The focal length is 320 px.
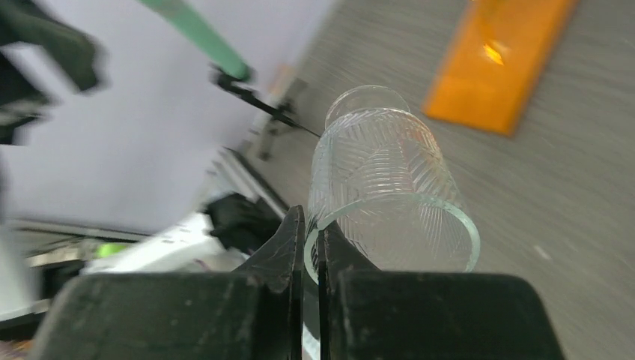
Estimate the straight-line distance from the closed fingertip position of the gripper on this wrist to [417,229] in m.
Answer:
0.05

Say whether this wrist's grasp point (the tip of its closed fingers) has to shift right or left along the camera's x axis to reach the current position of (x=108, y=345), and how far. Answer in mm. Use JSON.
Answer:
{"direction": "left", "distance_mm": 17}

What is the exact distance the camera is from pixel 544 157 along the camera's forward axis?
0.38 metres

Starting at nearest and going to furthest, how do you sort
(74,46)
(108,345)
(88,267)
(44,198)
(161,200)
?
(108,345), (74,46), (88,267), (44,198), (161,200)

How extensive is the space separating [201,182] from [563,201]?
75.4 cm

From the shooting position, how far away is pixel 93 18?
1.789 ft

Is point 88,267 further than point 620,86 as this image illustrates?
Yes

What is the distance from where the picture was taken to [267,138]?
2.368ft

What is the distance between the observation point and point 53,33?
0.22 m

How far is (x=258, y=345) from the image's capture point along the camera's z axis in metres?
0.04

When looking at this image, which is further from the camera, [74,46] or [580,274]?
[580,274]

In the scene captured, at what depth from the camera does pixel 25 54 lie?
1.693 feet

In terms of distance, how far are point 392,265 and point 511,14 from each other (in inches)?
17.45

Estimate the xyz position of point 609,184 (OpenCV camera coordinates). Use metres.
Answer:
(0.308, 0.003, 0.339)

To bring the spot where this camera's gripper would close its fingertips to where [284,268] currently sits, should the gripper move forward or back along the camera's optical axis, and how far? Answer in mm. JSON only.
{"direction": "back", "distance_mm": 68}

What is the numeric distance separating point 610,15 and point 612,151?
167mm

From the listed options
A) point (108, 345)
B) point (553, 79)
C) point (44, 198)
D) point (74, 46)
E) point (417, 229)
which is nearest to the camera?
point (108, 345)

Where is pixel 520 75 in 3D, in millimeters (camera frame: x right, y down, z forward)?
(254, -133, 404)

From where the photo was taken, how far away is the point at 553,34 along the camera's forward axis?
1.305 feet

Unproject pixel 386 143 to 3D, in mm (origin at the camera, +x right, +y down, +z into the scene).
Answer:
(29, -16, 139)

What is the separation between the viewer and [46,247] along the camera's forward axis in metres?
0.65

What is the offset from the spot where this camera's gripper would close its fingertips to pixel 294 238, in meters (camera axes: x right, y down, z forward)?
(-0.005, 0.002, -0.046)

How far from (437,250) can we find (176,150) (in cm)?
73.1

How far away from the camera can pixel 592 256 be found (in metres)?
0.33

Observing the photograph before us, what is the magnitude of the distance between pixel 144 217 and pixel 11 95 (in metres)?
0.61

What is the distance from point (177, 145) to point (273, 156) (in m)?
0.24

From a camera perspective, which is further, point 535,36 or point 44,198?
point 44,198
